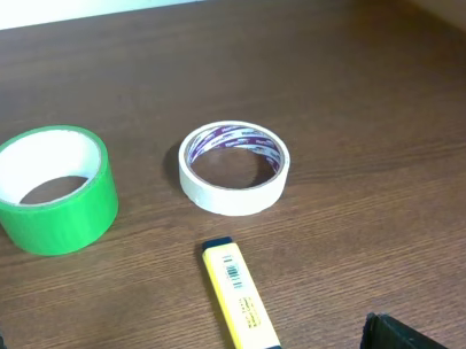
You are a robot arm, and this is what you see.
If the green tape roll near column 54, row 152 and the white tape roll near column 232, row 202 exchange spots in this image, where does the white tape roll near column 232, row 202 sit relative to the green tape roll near column 54, row 152, right or left?
left
If the robot pushed the white tape roll near column 232, row 202 sideways toward the green tape roll near column 54, row 152, would it push to the left or right, as seen by the camera?
left
